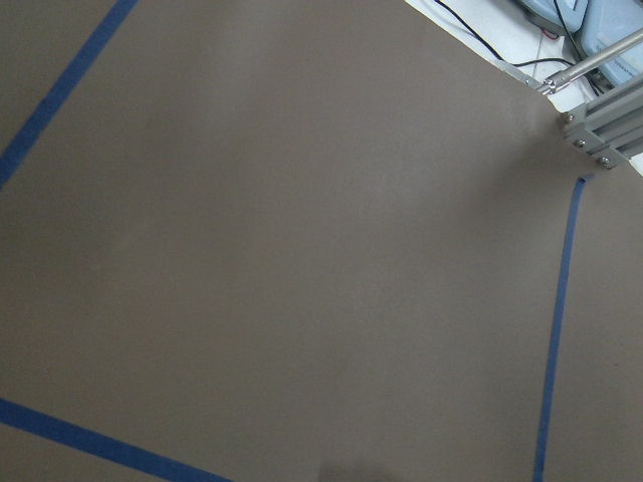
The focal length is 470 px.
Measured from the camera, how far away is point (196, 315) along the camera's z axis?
27.4cm

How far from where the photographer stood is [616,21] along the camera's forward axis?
69.2 centimetres

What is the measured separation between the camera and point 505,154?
414 mm

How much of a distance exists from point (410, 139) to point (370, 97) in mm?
46

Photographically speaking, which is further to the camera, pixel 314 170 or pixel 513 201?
pixel 513 201

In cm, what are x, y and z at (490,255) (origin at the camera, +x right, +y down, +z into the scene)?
(13.6, 1.0, 37.8)

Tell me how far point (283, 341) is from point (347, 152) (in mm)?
147

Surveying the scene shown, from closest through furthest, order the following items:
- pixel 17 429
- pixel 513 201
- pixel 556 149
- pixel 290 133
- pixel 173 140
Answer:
pixel 17 429, pixel 173 140, pixel 290 133, pixel 513 201, pixel 556 149

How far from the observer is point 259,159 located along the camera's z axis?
31.6 centimetres

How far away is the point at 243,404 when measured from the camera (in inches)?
10.70

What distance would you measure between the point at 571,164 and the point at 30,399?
46.5 centimetres

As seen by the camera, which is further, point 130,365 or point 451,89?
point 451,89

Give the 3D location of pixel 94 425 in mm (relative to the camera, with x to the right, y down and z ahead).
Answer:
(-117, 93, 240)

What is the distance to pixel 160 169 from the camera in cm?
28.7

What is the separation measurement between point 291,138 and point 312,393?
6.81 inches

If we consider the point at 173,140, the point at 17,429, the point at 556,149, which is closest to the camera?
the point at 17,429

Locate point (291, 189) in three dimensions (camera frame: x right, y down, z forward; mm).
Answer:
(-21, -37, 320)

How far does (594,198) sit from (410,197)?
0.698 ft

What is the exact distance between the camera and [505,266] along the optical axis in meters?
0.382

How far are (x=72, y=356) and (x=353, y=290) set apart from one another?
0.171m

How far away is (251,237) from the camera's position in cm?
30.0

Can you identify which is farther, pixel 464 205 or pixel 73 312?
pixel 464 205

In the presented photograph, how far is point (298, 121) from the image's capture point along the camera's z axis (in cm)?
33.6
